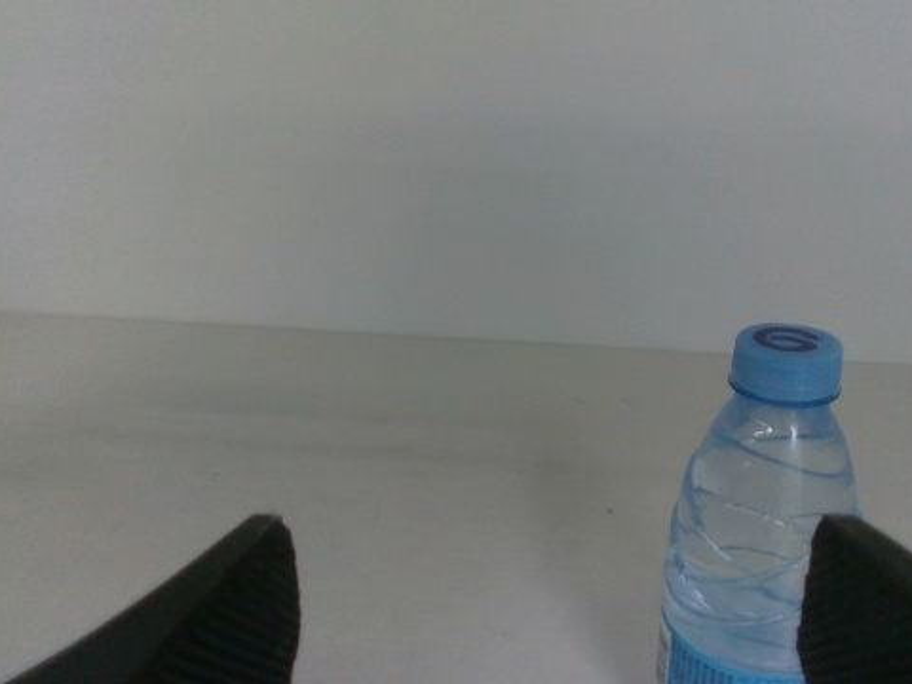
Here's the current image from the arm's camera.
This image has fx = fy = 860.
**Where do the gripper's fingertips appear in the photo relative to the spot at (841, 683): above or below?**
Above

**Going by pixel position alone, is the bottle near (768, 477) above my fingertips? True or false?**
True

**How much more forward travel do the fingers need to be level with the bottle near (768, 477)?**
About 12.0 cm

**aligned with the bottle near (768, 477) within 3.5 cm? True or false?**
False

